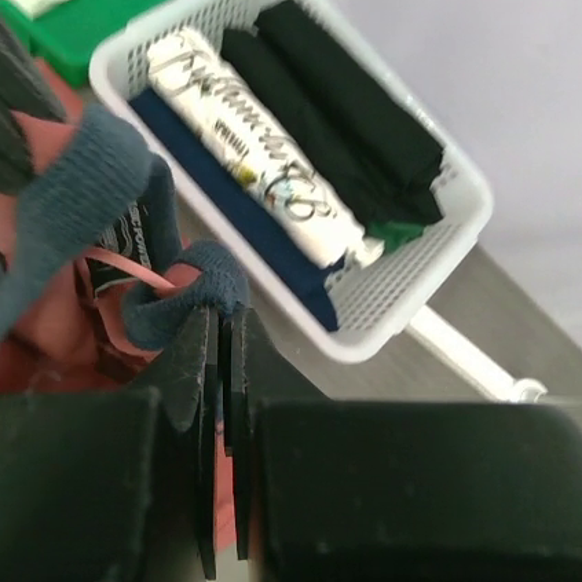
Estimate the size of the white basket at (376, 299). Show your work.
Real size ≈ 35.4 cm
Edges: (169, 1), (428, 296)
Size in the image = sqrt((428 - 169)^2 + (296 - 1)^2) = 393 px
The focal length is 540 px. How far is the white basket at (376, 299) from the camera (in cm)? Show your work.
Depth = focal length * real size / size in the image = 540 * 35.4 / 393 = 48.6 cm
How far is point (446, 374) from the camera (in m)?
0.587
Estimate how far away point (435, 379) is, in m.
0.581
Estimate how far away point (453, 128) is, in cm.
56.7
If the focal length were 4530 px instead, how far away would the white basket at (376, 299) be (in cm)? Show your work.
Depth = focal length * real size / size in the image = 4530 * 35.4 / 393 = 408.0 cm
